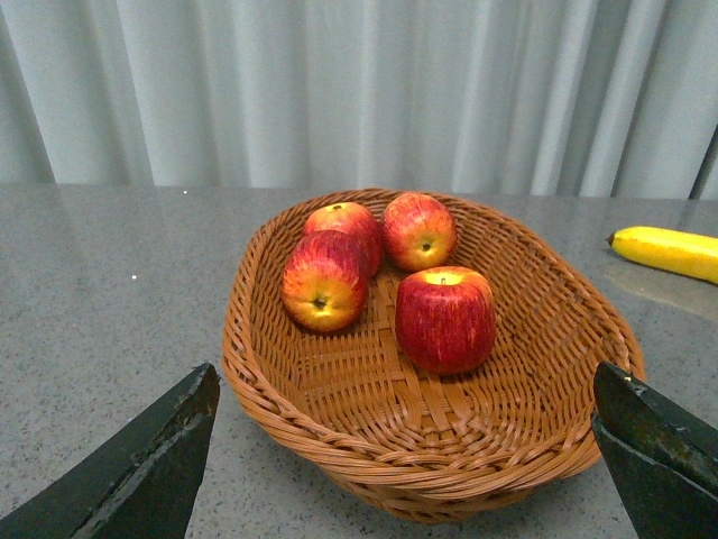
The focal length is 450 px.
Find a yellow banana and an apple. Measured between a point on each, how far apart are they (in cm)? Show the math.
Yellow banana: pixel (684, 253), depth ≈ 44.4 cm
Apple: pixel (444, 320), depth ≈ 26.8 cm
Gap across the image ≈ 28.0 cm
Depth gap = 44.4 - 26.8 = 17.6 cm
Distance = sqrt(gap across the image^2 + depth gap^2) = sqrt(28.0^2 + 17.6^2) = 33.1 cm
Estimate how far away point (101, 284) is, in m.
0.422
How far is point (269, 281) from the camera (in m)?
0.338
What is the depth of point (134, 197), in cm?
63.0
